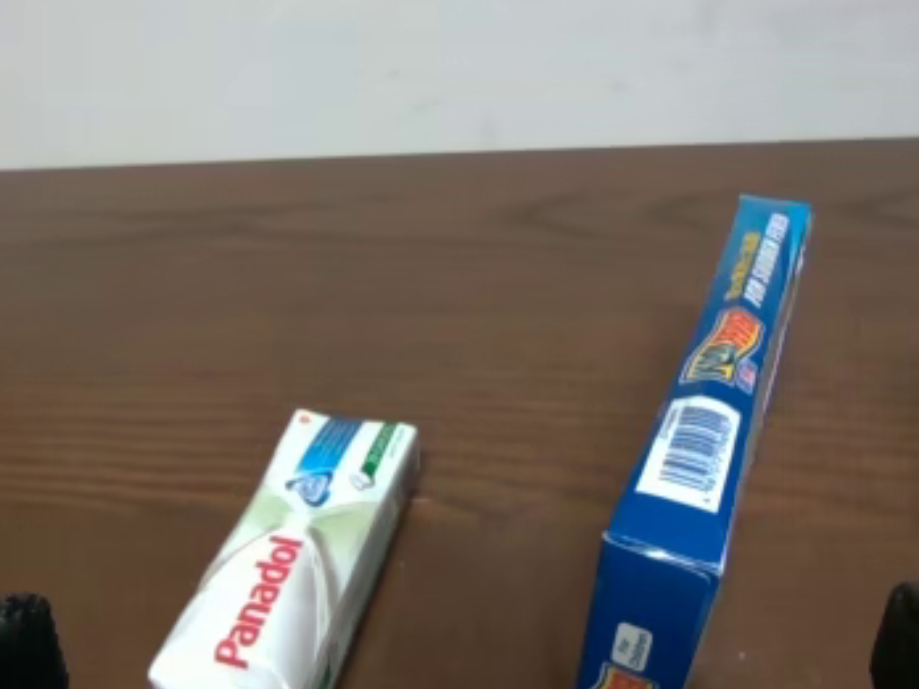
Quick one: lateral offset from the jaws to the white Panadol box @ [289, 579]?
Left: 5.0 centimetres
Side offset from my fingertips to the blue box @ [701, 487]?
Right: 5.8 centimetres
Estimate how much forward motion is left before the fingertips draw level with the white Panadol box @ [289, 579].
About 14.0 centimetres
how far ahead along the gripper direction is the blue box @ [701, 487]
About 8.6 centimetres
